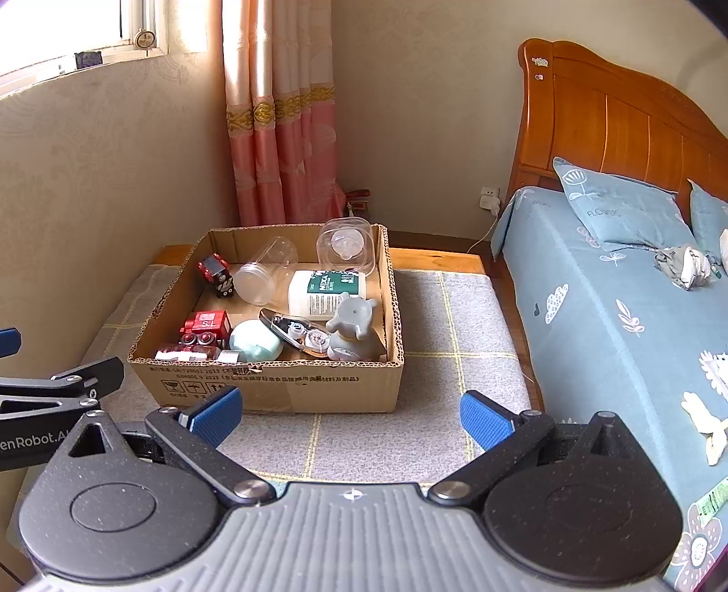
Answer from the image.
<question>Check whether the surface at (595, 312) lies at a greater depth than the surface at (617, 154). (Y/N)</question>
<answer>N.</answer>
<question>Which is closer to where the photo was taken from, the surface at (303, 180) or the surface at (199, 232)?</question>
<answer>The surface at (199, 232).</answer>
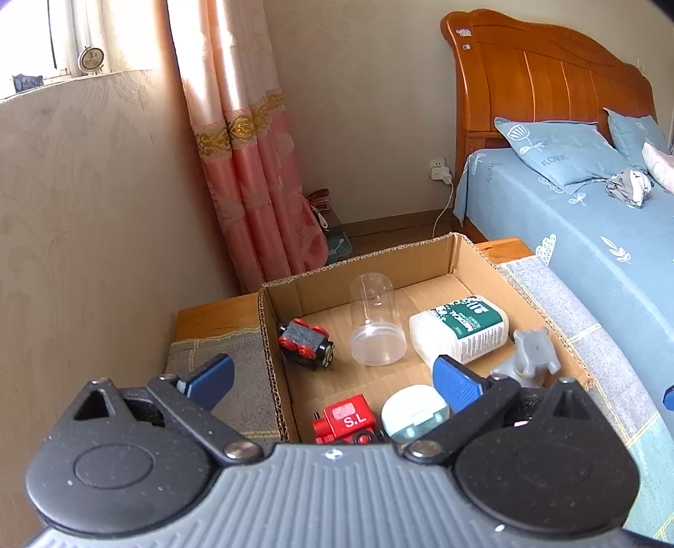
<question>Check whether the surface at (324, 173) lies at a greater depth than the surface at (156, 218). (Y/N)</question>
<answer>Y.</answer>
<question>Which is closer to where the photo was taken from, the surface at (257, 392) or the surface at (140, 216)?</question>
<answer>The surface at (257, 392).</answer>
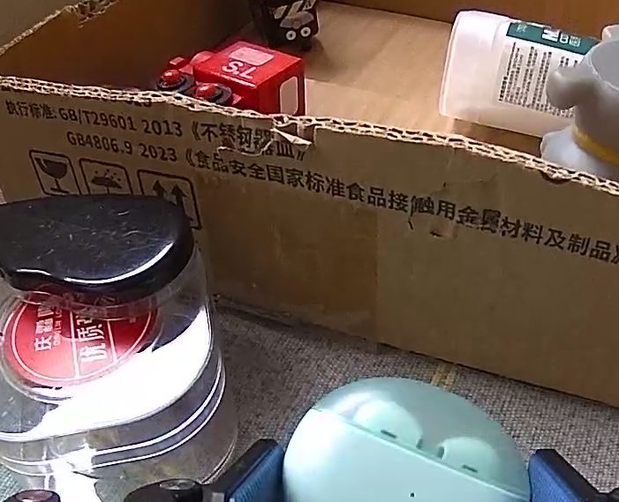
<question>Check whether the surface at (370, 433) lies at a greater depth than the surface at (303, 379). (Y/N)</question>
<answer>N.</answer>
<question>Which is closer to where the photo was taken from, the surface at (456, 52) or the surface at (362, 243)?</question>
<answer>The surface at (362, 243).</answer>
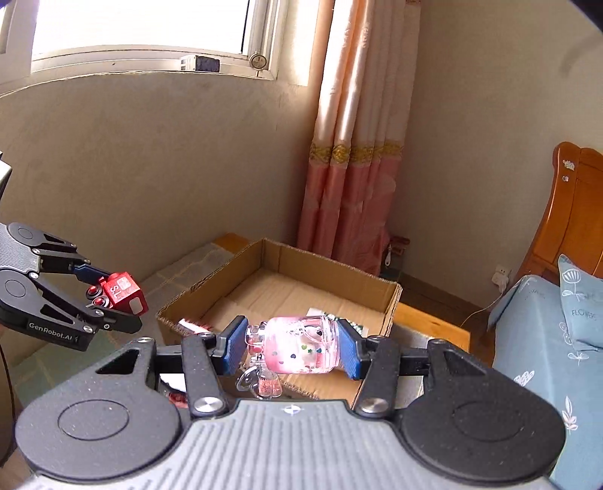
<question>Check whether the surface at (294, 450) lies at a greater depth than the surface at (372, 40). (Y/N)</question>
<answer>N.</answer>
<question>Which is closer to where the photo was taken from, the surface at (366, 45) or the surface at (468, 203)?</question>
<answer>The surface at (366, 45).</answer>
